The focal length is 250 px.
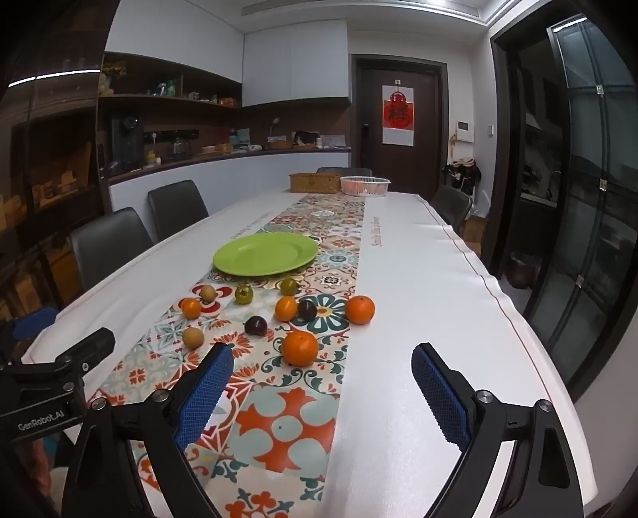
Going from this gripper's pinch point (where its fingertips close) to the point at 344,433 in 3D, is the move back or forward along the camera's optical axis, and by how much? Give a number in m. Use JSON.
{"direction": "forward", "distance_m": 0.055}

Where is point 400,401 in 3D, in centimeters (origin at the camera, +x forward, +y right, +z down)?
(21.2, 7.7, 12.5)

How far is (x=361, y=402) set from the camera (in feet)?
0.703

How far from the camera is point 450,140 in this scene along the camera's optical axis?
6.293 ft

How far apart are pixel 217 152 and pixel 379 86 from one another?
175.1 centimetres

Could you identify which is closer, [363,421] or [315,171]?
[363,421]

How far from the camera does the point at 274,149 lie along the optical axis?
6.949 ft

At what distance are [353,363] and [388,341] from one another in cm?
5.8

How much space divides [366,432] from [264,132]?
8.713 ft

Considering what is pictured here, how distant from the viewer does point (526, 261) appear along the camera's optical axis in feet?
5.284

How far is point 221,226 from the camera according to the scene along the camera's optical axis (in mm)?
741

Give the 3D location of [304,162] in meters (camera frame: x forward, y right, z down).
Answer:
(2.051, -0.170, -1.008)

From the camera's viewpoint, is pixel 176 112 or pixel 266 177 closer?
pixel 176 112

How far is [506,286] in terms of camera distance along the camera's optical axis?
1.706 meters

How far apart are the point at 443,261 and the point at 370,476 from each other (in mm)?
455

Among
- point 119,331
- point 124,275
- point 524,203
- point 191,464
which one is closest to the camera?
point 191,464

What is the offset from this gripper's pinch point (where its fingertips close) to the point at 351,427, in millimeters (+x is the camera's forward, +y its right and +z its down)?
(60, 24, 101)

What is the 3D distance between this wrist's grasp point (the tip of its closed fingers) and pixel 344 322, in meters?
0.201

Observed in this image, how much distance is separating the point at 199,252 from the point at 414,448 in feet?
1.921

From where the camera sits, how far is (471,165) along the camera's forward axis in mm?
1806

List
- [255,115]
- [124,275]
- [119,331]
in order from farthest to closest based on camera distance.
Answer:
[255,115], [124,275], [119,331]

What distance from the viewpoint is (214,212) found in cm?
158.4

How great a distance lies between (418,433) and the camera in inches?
6.95

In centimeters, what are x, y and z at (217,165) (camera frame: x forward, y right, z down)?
(154.7, -76.7, -79.5)

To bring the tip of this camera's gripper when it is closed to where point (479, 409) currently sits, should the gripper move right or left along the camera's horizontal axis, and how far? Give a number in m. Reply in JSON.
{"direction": "right", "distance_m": 0.051}

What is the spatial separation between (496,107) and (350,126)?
4.545ft

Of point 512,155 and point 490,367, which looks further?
point 512,155
